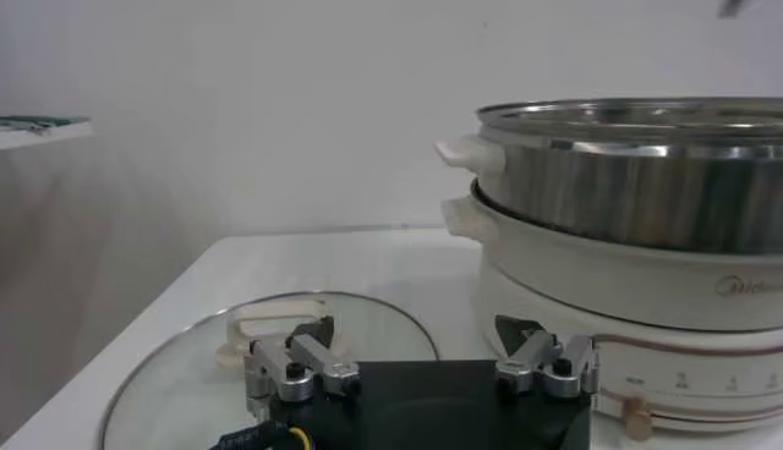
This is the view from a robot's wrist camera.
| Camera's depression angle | 21 deg |
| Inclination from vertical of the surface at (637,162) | 0 deg |
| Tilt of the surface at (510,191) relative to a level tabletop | 89 deg |
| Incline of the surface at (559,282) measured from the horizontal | 85 deg |
